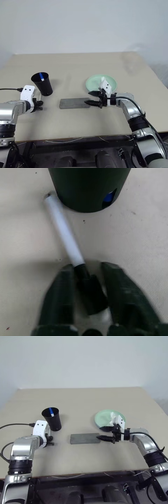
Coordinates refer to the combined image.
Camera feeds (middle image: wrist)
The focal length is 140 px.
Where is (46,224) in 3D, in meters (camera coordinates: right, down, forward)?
(-0.031, -0.024, 0.115)

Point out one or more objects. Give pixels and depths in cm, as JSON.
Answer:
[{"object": "marker", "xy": [64, 234], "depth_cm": 10.8}]

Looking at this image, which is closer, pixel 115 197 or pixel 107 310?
pixel 107 310

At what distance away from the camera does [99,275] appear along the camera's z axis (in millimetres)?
107

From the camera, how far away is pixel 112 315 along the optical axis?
8.0 centimetres

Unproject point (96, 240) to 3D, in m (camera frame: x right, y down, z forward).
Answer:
(0.010, -0.010, 0.114)

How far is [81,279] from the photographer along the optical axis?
96mm

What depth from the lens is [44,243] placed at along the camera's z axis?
11.0 centimetres

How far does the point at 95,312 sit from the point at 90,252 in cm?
4.4

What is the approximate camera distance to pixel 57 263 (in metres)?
0.107

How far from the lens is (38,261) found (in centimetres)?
10.7

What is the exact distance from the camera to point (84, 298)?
0.094 m

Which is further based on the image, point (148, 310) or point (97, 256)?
point (97, 256)

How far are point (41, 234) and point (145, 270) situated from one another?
8.7 cm

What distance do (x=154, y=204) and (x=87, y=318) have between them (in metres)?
0.111

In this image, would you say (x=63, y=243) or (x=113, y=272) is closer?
(x=113, y=272)

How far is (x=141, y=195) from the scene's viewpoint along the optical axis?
5.07 inches

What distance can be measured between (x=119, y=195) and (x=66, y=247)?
0.070m
